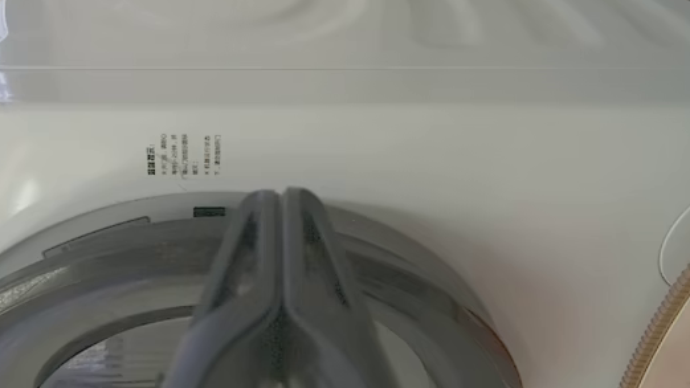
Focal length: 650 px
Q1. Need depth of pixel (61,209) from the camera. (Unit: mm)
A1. 370 millimetres.

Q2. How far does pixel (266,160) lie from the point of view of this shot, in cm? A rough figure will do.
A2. 37 centimetres.

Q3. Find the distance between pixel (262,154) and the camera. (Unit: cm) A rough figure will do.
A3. 37 centimetres.

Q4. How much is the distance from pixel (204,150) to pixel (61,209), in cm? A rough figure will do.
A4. 9 centimetres.

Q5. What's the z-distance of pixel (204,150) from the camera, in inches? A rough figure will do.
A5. 14 inches.

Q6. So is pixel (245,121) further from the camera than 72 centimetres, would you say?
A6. Nope.

